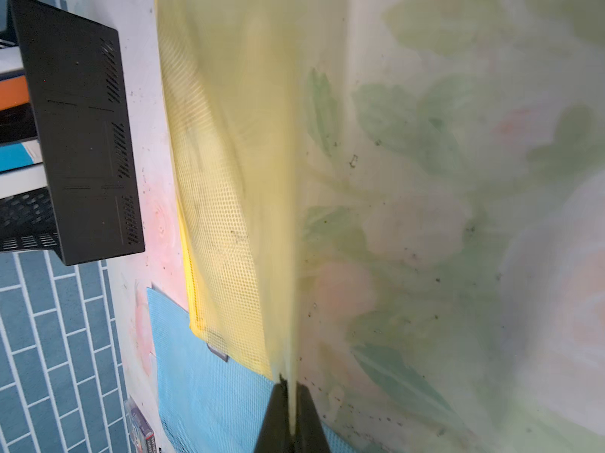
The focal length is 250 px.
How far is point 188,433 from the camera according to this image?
332 mm

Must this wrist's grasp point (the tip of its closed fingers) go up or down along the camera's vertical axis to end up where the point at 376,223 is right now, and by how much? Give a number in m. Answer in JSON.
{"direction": "up", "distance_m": 0.056}

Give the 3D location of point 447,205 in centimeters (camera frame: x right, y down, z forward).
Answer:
(6.0, -0.8, 11.0)

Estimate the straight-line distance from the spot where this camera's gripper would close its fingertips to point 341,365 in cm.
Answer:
7.2

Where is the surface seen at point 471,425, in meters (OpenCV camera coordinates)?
(0.075, 0.083, 0.114)

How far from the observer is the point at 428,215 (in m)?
0.12

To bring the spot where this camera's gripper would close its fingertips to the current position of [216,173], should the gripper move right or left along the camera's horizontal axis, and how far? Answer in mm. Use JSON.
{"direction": "left", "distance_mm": 60}

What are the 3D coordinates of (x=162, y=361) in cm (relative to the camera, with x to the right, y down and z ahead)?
(-20.9, 18.7, 35.8)

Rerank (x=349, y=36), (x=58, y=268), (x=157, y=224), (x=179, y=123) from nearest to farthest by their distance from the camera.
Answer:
1. (x=349, y=36)
2. (x=179, y=123)
3. (x=157, y=224)
4. (x=58, y=268)

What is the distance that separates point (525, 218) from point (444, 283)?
3.7 centimetres

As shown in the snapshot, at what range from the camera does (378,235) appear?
0.13 metres

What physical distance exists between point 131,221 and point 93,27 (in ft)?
0.66

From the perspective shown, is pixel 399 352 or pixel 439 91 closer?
pixel 439 91

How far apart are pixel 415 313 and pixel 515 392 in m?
0.04

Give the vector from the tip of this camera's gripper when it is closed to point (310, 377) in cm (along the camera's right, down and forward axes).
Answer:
(1.0, 4.2, 7.7)

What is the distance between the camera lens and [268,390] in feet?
0.66

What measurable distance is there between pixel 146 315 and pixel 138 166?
22.0 cm

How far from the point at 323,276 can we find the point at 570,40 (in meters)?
0.13

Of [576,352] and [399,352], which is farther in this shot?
[399,352]

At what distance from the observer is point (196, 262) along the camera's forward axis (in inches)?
9.43

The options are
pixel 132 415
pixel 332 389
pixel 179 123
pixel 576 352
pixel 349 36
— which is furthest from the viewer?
pixel 132 415

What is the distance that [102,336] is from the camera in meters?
0.55

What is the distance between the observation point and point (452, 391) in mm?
117

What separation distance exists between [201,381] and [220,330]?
0.10 metres

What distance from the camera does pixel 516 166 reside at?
96 millimetres

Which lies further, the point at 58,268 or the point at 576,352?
the point at 58,268

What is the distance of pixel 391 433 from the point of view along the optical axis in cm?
13.9
